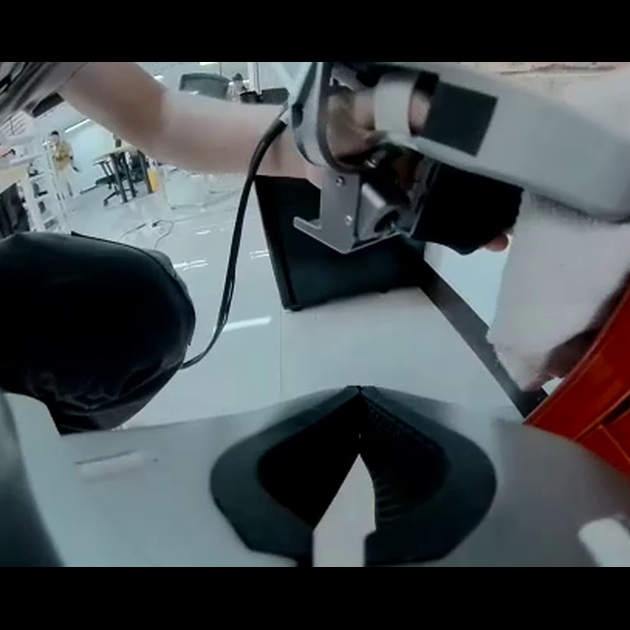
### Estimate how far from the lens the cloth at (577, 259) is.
Around 2.1 in.

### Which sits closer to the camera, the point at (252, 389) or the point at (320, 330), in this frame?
The point at (252, 389).

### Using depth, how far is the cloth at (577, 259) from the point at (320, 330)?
Around 20.2 in.

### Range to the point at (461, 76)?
Around 1.8 in.

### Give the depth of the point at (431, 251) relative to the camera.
Around 20.3 in.

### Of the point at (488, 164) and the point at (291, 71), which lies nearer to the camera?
The point at (488, 164).

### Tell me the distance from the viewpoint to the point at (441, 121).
Around 2.4 in.

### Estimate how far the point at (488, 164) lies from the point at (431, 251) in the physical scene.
Around 20.4 in.

